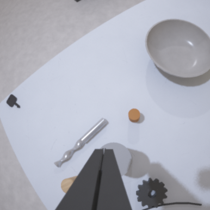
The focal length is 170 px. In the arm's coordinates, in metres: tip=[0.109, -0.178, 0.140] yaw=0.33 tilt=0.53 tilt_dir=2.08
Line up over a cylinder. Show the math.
Cylinder: at (120, 156)
Spot straight below the gripper: (113, 157)
Offset right in the picture ≈ 0.009 m
Offset up in the picture ≈ 0.001 m
Picture right, in the arm's axes = (cos(yaw), sin(yaw)) = (cos(0.33), sin(0.33)) = (0.946, 0.324)
Picture up, in the arm's axes = (-sin(yaw), cos(yaw)) = (-0.324, 0.946)
Move = offset right × picture right + offset up × picture up = 0.009 × (0.946, 0.324) + 0.001 × (-0.324, 0.946) = (0.008, 0.004) m
New position = tip + move = (0.109, -0.178) + (0.008, 0.004) = (0.117, -0.174) m
Distance to move = √(0.008² + 0.004²) = 0.009 m
Lined up to begin with (within 0.02 m)? 0.009 < 0.02, so yes
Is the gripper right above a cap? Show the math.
Cap: at (134, 115)
Spot straight below the gripper: (113, 157)
Offset right in the picture ≈ 0.024 m
Offset up in the picture ≈ 0.065 m
Picture right, in the arm's axes = (cos(yaw), sin(yaw)) = (cos(0.33), sin(0.33)) = (0.946, 0.324)
Picture up, in the arm's axes = (-sin(yaw), cos(yaw)) = (-0.324, 0.946)
Move = offset right × picture right + offset up × picture up = 0.024 × (0.946, 0.324) + 0.065 × (-0.324, 0.946) = (0.002, 0.069) m
New position = tip + move = (0.109, -0.178) + (0.002, 0.069) = (0.111, -0.109) m
Distance to move = √(0.002² + 0.069²) = 0.069 m
Lined up (within 0.02 m)? 0.069 ≥ 0.02, so no
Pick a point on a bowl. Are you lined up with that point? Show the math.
Bowl: at (180, 48)
Spot straight below the gripper: (113, 157)
Offset right in the picture ≈ 0.123 m
Offset up in the picture ≈ 0.206 m
Picture right, in the arm's axes = (cos(yaw), sin(yaw)) = (cos(0.33), sin(0.33)) = (0.946, 0.324)
Picture up, in the arm's axes = (-sin(yaw), cos(yaw)) = (-0.324, 0.946)
Move = offset right × picture right + offset up × picture up = 0.123 × (0.946, 0.324) + 0.206 × (-0.324, 0.946) = (0.050, 0.235) m
New position = tip + move = (0.109, -0.178) + (0.050, 0.235) = (0.159, 0.057) m
Distance to move = √(0.050² + 0.235²) = 0.240 m
Lined up (within 0.02 m)? 0.240 ≥ 0.02, so no
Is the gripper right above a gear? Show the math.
Gear: at (154, 197)
Spot straight below the gripper: (113, 157)
Offset right in the picture ≈ 0.055 m
Offset up in the picture ≈ -0.064 m
Picture right, in the arm's axes = (cos(yaw), sin(yaw)) = (cos(0.33), sin(0.33)) = (0.946, 0.324)
Picture up, in the arm's axes = (-sin(yaw), cos(yaw)) = (-0.324, 0.946)
Move = offset right × picture right + offset up × picture up = 0.055 × (0.946, 0.324) + (-0.064) × (-0.324, 0.946) = (0.073, -0.043) m
New position = tip + move = (0.109, -0.178) + (0.073, -0.043) = (0.182, -0.221) m
Distance to move = √(0.073² + (-0.043)²) = 0.085 m
Lined up (within 0.02 m)? 0.085 ≥ 0.02, so no
